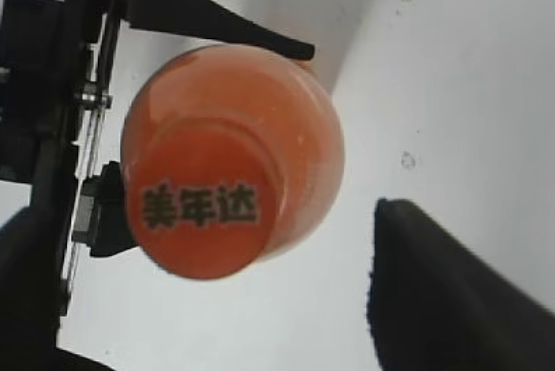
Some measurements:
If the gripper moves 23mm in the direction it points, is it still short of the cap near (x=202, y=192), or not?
Nope.
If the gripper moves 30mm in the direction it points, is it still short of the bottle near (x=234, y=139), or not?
Nope.
